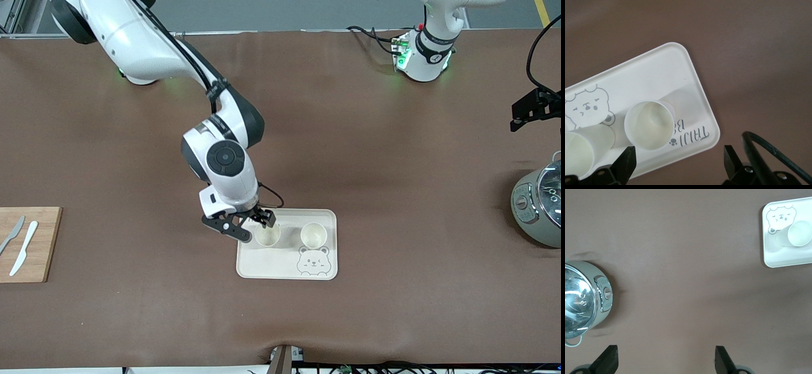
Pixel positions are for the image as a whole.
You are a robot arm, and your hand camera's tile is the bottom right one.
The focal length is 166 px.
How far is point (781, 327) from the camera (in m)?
0.638
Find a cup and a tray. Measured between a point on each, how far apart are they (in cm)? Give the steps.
Cup: at (799, 234), depth ≈ 51.4 cm
Tray: at (771, 259), depth ≈ 59.4 cm
Difference in the image plane ≈ 7.3 cm
Depth difference = 59.4 − 51.4 = 8.0 cm
Straight-line distance = √(difference in the image plane² + depth difference²) = √(7.3² + 8.0²) = 10.8 cm
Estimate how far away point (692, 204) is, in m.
0.571
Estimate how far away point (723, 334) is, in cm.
64.6
